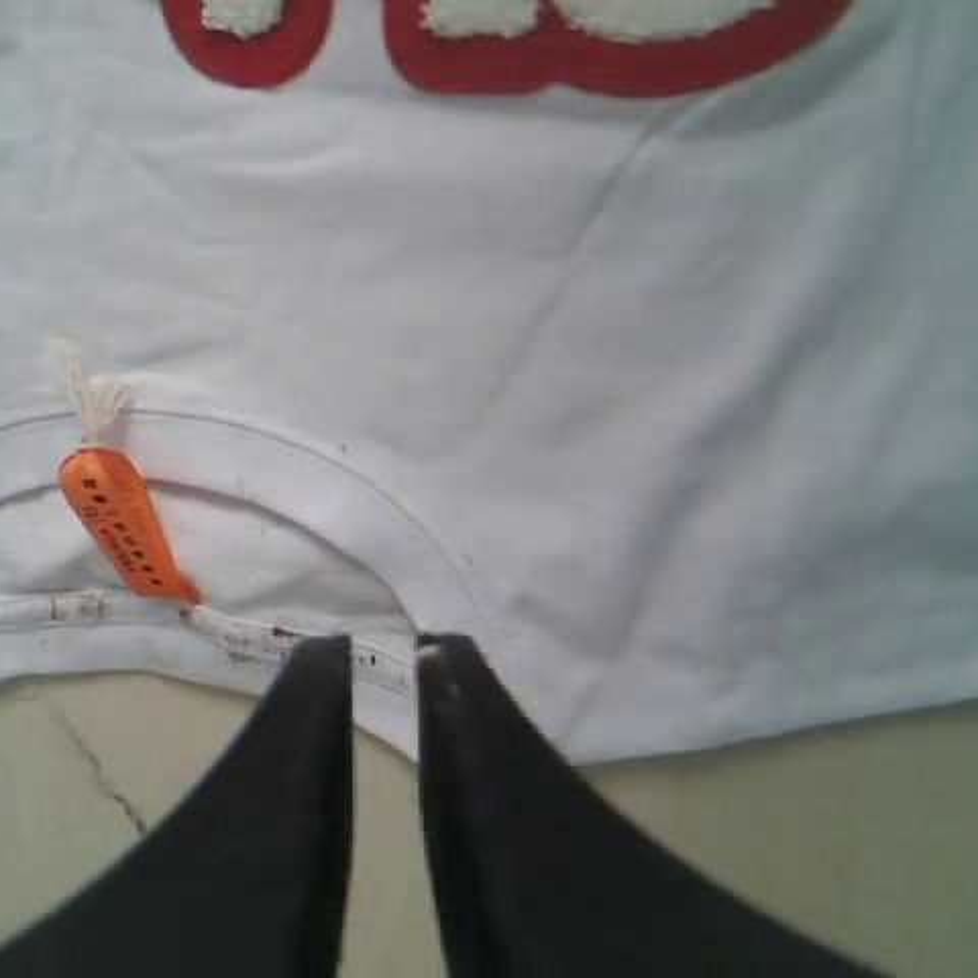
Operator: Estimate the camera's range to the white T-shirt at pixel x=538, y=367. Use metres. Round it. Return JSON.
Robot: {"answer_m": 0.23}
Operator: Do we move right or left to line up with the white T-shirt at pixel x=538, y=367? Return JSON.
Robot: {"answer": "right"}
